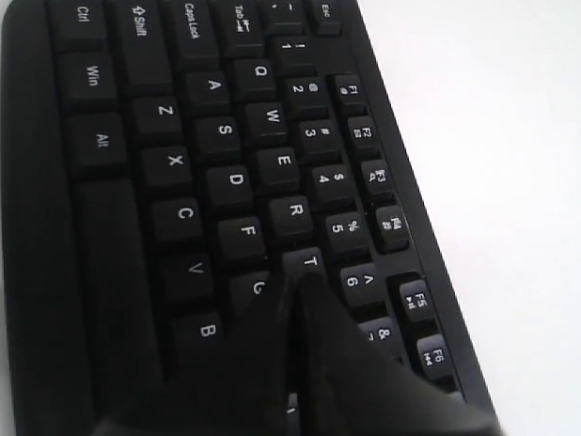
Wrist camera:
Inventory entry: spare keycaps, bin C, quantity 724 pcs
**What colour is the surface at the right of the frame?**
White

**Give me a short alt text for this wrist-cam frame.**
Keyboard on a white surface, seen from above

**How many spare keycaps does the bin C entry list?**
The entry lists 724 pcs of spare keycaps.

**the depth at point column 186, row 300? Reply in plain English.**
I'd say 14 centimetres.

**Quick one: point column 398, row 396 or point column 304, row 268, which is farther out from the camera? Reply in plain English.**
Point column 304, row 268 lies farther out.

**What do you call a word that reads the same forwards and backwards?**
A palindrome

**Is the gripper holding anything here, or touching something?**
The dark gripper is over the keys and doesn't appear to be holding anything, but I can't tell if it's touching them.

